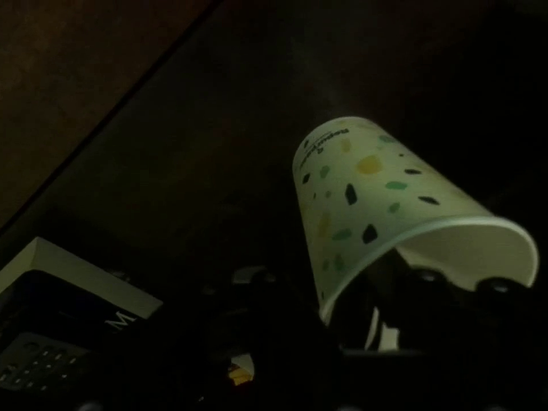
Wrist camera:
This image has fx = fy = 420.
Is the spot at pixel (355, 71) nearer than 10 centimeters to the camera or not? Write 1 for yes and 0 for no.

0

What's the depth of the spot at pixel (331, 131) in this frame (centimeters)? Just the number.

23

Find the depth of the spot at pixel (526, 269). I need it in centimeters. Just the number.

17

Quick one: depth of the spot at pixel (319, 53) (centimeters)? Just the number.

21

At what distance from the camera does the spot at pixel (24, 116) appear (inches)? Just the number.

8

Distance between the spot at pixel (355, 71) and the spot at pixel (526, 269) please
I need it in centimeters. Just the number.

12

